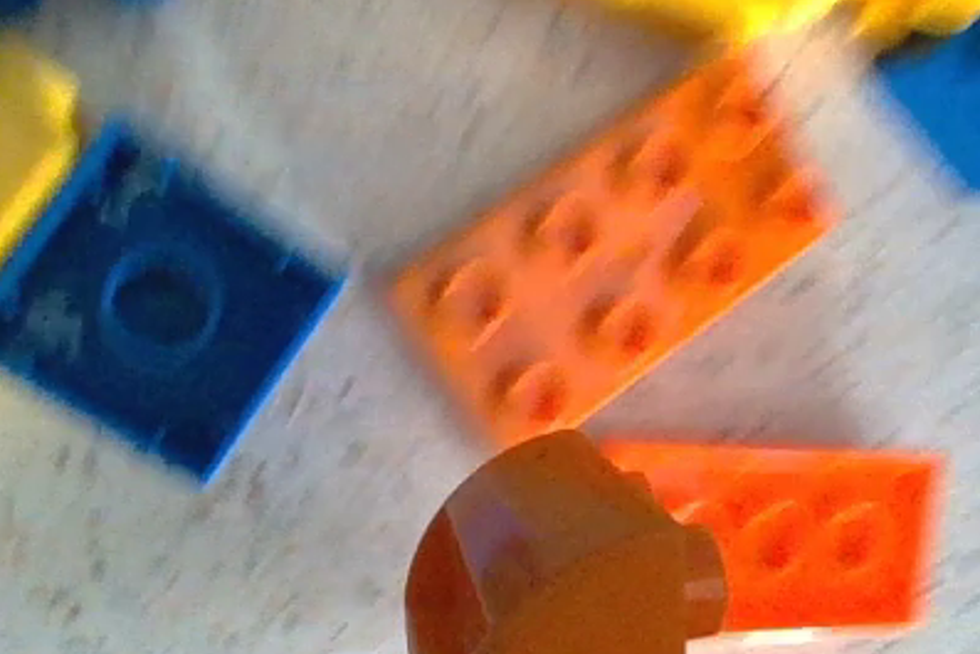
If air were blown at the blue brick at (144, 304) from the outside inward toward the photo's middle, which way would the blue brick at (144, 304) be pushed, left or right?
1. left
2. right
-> 2
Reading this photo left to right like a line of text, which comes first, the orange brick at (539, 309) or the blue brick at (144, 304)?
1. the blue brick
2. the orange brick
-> 1
